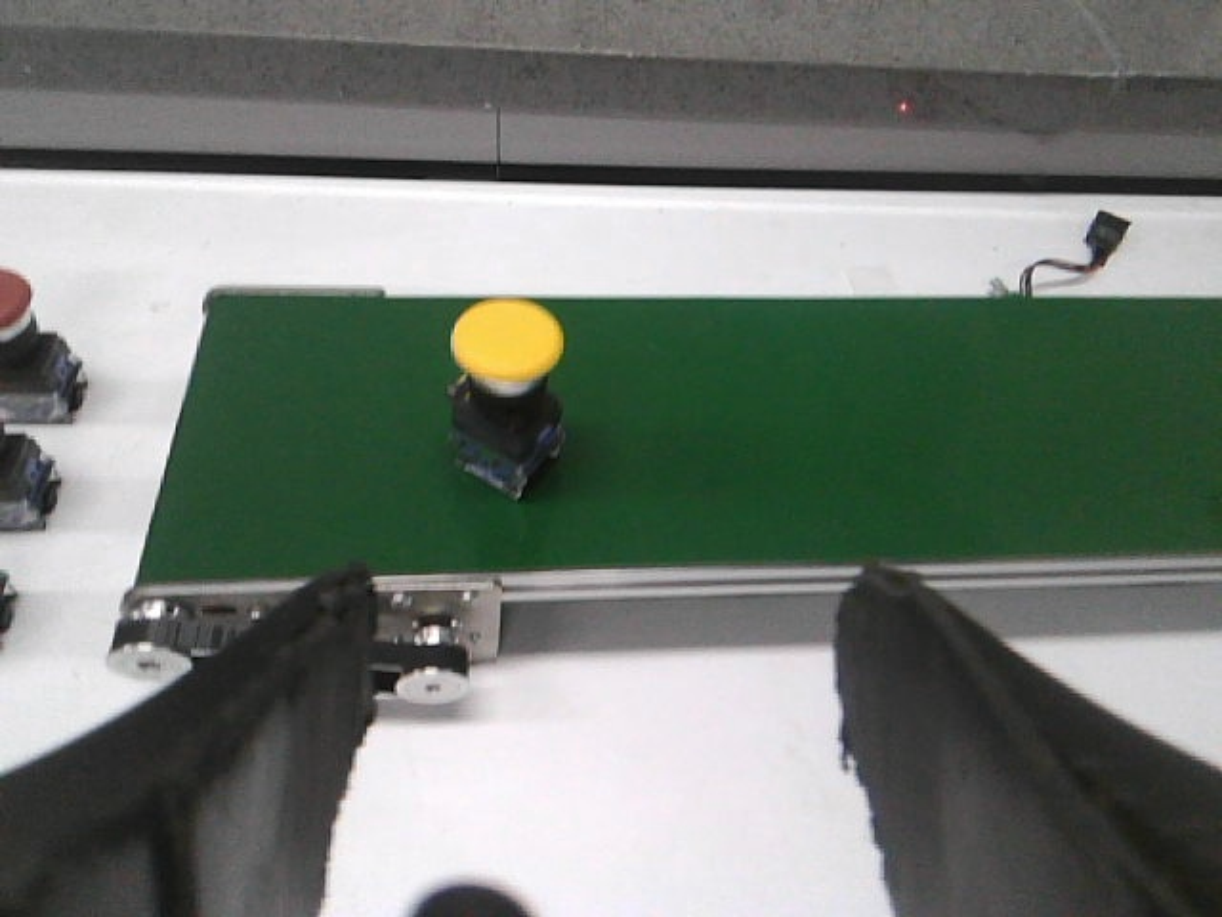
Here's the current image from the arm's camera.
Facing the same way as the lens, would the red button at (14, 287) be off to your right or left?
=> Left
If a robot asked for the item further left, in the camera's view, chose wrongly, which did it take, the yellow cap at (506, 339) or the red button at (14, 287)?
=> The yellow cap
